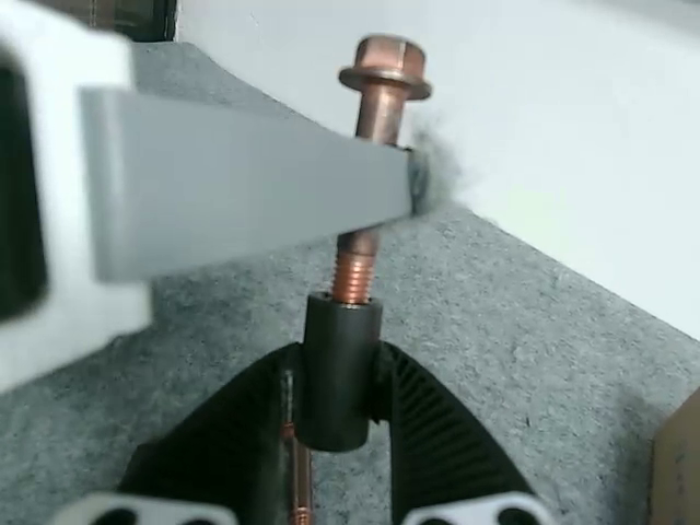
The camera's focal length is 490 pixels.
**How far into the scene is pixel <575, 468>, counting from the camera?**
27.3 cm

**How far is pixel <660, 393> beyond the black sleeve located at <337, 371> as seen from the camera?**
22.6 cm

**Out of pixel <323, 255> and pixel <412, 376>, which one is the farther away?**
pixel <323, 255>

